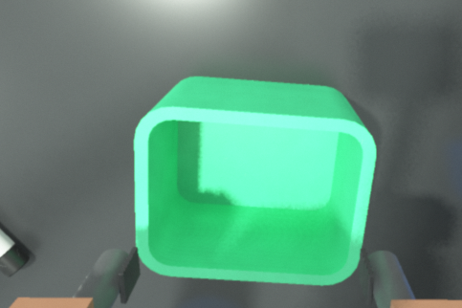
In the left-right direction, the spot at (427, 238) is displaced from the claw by 11.0cm to the right.
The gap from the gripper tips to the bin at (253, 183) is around 9.8cm.
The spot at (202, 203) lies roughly 10.7cm from the fingertips.
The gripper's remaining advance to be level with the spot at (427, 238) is 10.2cm.
